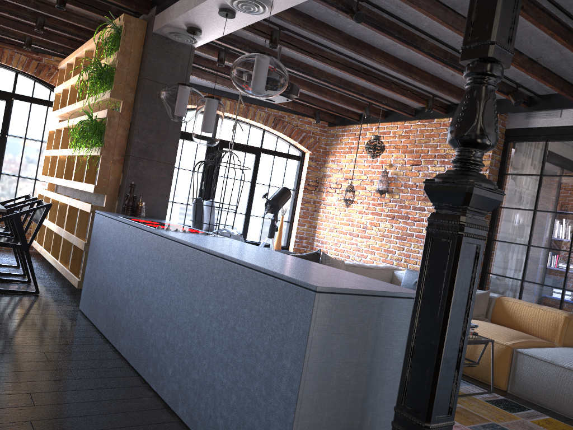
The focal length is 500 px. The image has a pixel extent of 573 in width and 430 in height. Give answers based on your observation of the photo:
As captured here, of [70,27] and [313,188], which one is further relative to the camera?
[313,188]

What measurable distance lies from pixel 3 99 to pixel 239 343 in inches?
241

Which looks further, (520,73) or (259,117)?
(259,117)

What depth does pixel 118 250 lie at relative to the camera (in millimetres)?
3484

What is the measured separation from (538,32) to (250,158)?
138 ft

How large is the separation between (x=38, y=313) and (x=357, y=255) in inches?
169

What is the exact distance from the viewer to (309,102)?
673 centimetres

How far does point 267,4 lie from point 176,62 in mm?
1425

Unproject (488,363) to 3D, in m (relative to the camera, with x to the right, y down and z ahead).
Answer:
(1.61, 1.16, 3.96)

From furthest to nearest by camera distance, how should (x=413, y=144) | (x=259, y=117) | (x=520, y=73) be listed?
(x=259, y=117) > (x=413, y=144) > (x=520, y=73)

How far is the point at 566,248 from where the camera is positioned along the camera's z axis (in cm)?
492

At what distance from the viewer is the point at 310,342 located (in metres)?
1.71

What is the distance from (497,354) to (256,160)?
488cm

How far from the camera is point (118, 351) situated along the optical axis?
3238 millimetres

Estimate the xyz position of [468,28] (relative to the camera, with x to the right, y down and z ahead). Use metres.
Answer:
(0.62, -0.65, 1.70)

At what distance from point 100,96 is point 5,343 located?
93.1 inches

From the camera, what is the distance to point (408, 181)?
6412 mm

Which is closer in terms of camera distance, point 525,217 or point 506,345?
point 506,345

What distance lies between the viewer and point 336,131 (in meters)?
7.73

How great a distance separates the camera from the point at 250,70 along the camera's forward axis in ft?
9.41

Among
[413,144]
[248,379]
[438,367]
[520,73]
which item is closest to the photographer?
[438,367]

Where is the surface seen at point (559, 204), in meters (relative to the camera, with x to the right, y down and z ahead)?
(2.77, -0.14, 5.03)

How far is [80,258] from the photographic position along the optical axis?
4657 mm
